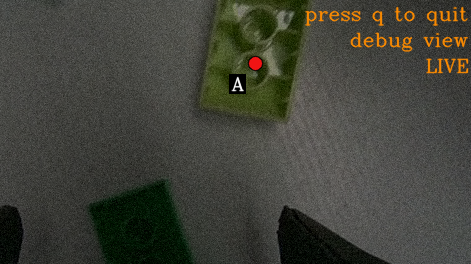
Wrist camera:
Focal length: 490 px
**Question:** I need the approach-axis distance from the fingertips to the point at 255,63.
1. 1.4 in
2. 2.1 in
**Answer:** 2

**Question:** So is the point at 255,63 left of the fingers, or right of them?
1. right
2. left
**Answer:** 1

